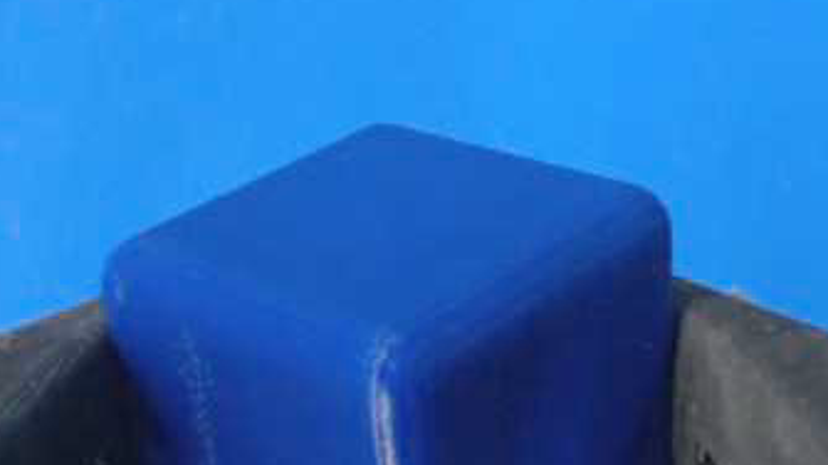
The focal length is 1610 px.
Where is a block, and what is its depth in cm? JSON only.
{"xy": [404, 414], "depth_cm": 11.5}
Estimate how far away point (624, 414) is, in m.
0.138
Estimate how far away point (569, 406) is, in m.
0.131
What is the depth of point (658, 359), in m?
0.141
